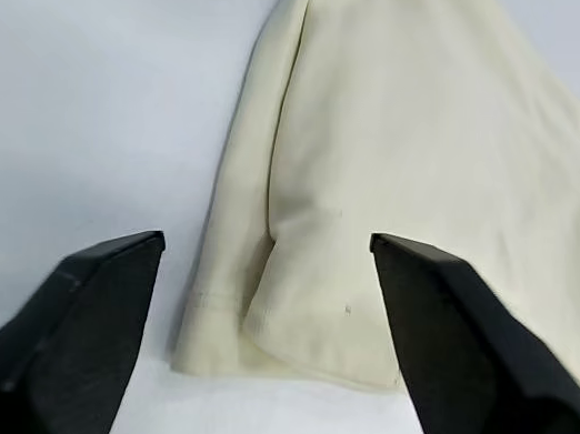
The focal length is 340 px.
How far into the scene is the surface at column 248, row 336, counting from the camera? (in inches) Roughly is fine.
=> Roughly 5 in.
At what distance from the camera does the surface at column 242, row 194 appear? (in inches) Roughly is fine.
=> Somewhere near 5 in.
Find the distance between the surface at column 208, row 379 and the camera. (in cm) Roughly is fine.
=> It's about 12 cm away.
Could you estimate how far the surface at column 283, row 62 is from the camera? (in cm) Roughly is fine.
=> The camera is 14 cm from the surface at column 283, row 62.
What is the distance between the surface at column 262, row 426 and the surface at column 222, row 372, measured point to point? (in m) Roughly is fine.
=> My estimate is 0.03 m.
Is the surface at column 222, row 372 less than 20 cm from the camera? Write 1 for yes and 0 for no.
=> 1
